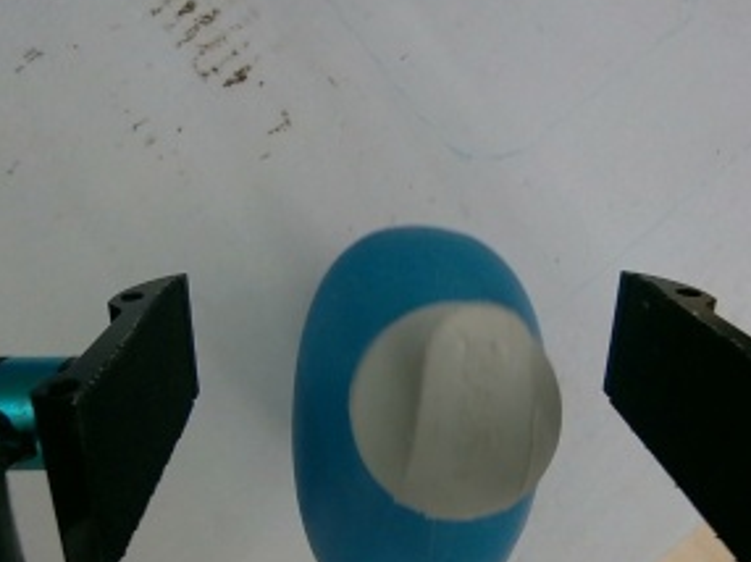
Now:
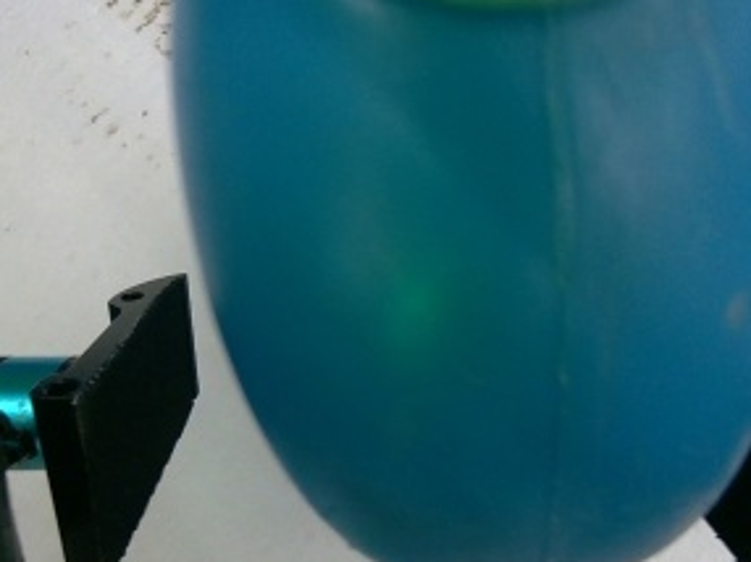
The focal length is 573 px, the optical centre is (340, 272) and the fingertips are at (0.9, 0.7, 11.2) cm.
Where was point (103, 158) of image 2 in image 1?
[141, 166]
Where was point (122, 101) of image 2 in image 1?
[160, 113]
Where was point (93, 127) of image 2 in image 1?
[134, 134]
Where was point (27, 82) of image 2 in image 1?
[75, 78]
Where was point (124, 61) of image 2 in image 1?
[164, 74]
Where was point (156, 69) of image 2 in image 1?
[191, 88]
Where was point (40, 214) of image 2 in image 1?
[86, 208]
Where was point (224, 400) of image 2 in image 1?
[225, 397]
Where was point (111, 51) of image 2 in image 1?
[153, 61]
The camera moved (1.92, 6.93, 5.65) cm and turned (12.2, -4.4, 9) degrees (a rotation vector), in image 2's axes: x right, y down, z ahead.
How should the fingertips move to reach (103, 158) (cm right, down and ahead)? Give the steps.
Same point in image 1: (141, 166)
Lens distortion: small
Without the rotation = (141, 166) rotated by (-12.2, 4.4, -9) degrees = (187, 318)
Parallax in y = 318 - 158 = 160 px
Pixels from centre = 318 - 272 = 46 px
Depth = (focal length * move down - pixels from centre * move ahead) / parallax = (573 * 6.93 - 46 * 5.65) / 160 = (3970.89 - 259.9) / 160 = 3710.99 / 160 = 23.2 cm
Right of the camera = (x - centre x) * depth / focal length = (103 - 340) * 23.2 / 573 = -9.6 cm
Down from the camera = (y - centre y) * depth / focal length = (158 - 272) * 23.2 / 573 = -4.6 cm
From the fingertips = (right, down, depth) - fingertips = (-9.6, -4.6, 23.2) - (0.9, 0.7, 11.2) = (-10.5, -5.3, 12.0) cm
Between the fingers? no
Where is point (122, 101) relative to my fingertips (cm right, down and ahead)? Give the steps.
Same point in image 1: (160, 113)
Lens distortion: small
Without the rotation = (160, 113) rotated by (-12.2, 4.4, -9) degrees = (200, 265)
Parallax in y = 265 - 101 = 164 px
Pixels from centre = 265 - 272 = -7 px
Depth = (focal length * move down - pixels from centre * move ahead) / parallax = (573 * 6.93 - (-7) * 5.65) / 164 = (3970.89 - (-39.55)) / 164 = 4010.44 / 164 = 24.5 cm
Right of the camera = (x - centre x) * depth / focal length = (122 - 340) * 24.5 / 573 = -9.3 cm
Down from the camera = (y - centre y) * depth / focal length = (101 - 272) * 24.5 / 573 = -7.3 cm
From the fingertips = (right, down, depth) - fingertips = (-9.3, -7.3, 24.5) - (0.9, 0.7, 11.2) = (-10.2, -8.0, 13.3) cm
Between the fingers? no
